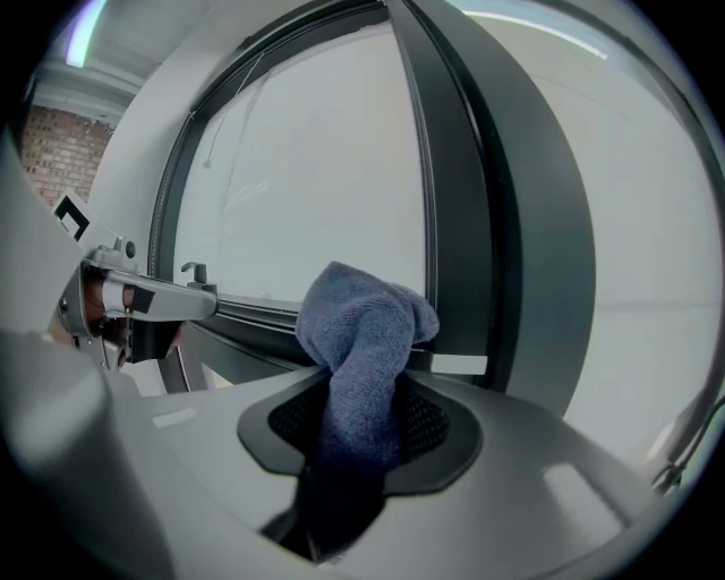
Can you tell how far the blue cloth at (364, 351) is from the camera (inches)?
3.0 in
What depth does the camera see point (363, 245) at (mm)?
200 mm
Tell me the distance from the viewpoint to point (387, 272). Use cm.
19.1 cm
